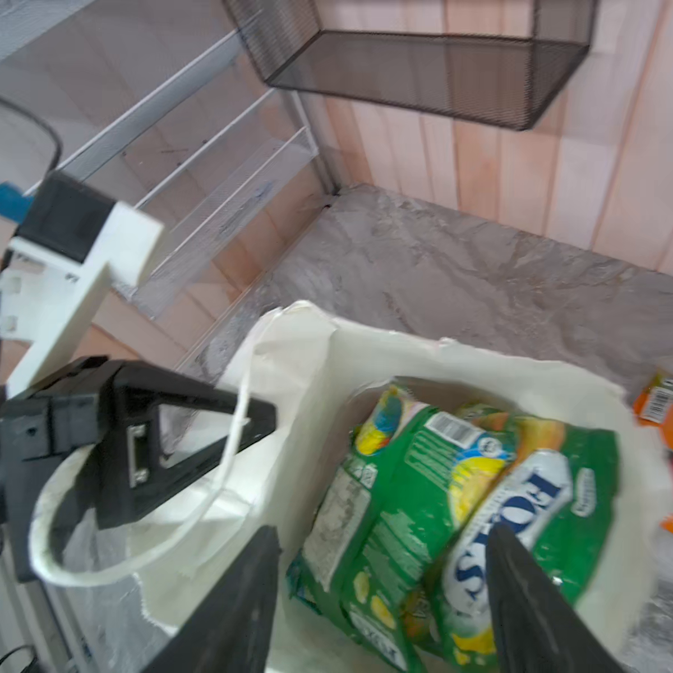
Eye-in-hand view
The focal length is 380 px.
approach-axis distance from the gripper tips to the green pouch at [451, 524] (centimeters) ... 7.4
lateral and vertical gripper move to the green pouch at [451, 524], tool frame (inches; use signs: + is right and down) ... +1.3, +3.4
